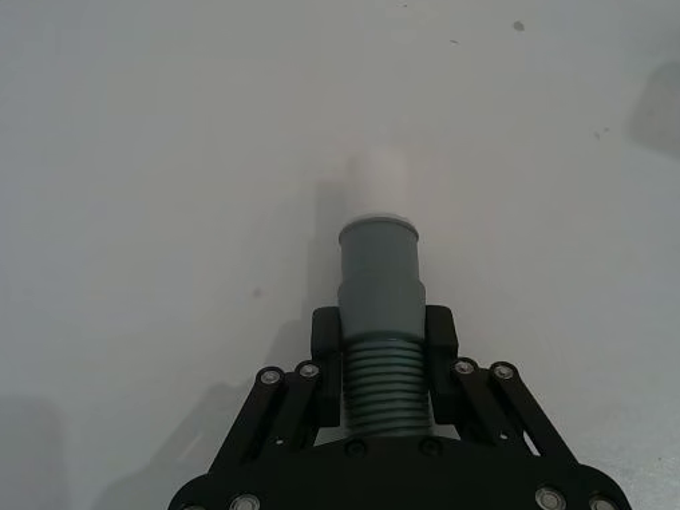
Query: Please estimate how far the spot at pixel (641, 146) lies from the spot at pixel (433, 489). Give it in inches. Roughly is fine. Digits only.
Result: 7
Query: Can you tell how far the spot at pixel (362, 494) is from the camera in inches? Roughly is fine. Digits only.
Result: 4
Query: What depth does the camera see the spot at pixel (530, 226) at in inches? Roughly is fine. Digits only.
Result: 7
